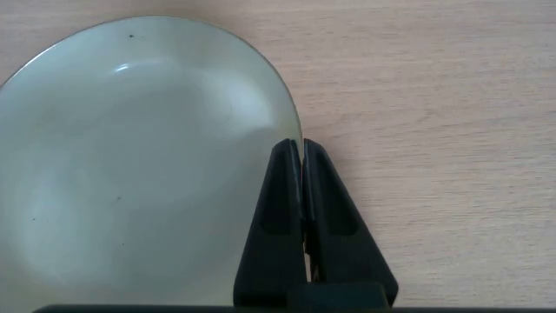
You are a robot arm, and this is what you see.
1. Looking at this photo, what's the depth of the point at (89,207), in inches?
Around 5.6 inches
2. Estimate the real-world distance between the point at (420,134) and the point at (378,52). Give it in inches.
Around 1.9 inches
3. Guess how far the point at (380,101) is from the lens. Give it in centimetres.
Around 14.3 centimetres
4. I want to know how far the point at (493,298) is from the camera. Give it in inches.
Around 4.7 inches
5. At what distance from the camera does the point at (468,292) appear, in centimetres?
Around 12.0 centimetres
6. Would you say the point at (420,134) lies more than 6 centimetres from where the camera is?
Yes
